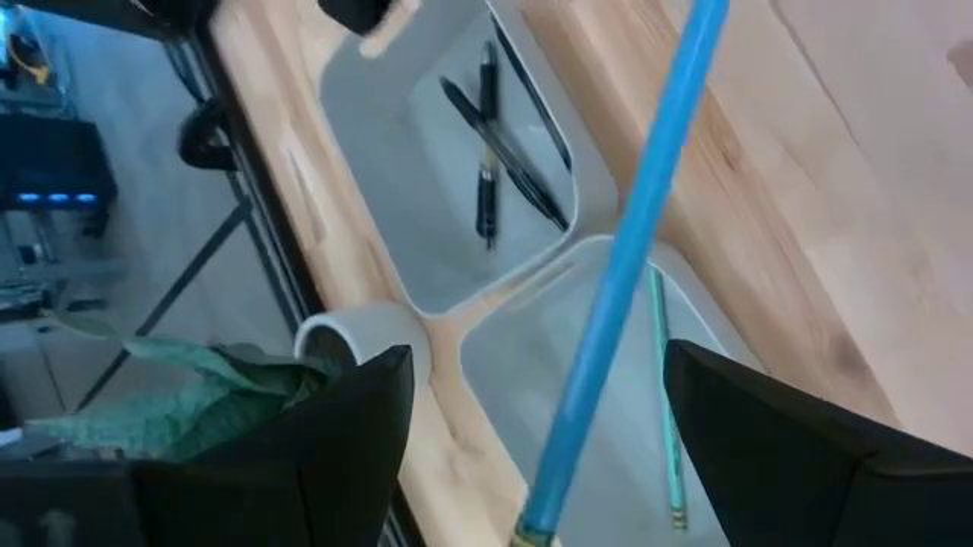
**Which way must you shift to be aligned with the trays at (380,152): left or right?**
Left.

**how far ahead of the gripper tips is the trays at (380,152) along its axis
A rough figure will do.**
Roughly 0.28 meters.

